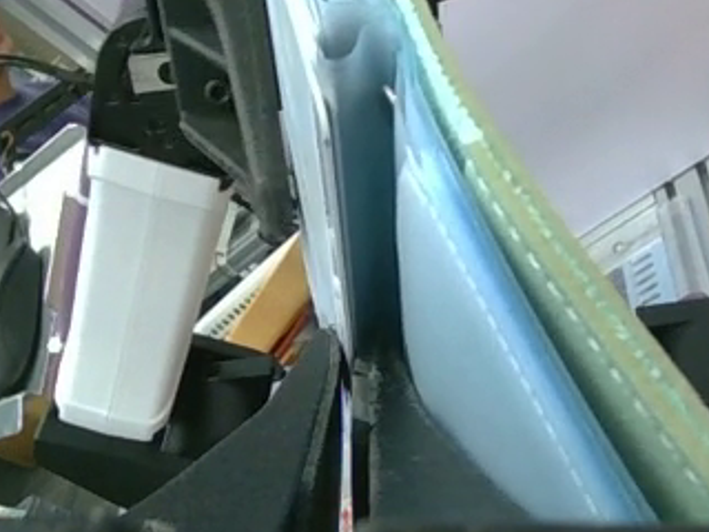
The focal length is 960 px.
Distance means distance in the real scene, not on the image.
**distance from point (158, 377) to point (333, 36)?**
Point (158, 377) and point (333, 36) are 0.35m apart.

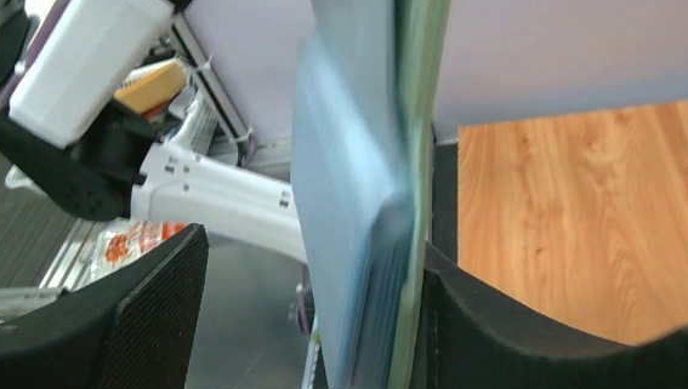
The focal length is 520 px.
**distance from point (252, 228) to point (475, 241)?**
Point (252, 228) and point (475, 241) are 0.28m apart.

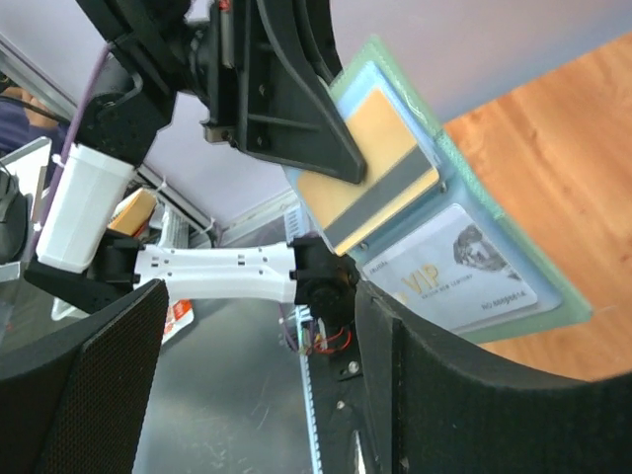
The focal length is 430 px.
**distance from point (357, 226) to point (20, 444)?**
Point (357, 226) and point (20, 444) are 0.19m apart.

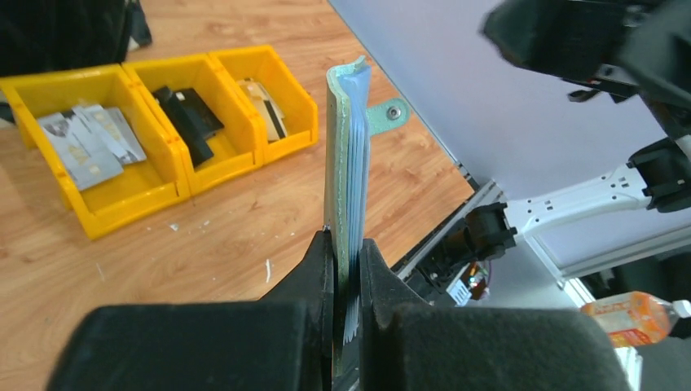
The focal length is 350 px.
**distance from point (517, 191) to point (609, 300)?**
Point (517, 191) and point (609, 300) are 0.31m apart.

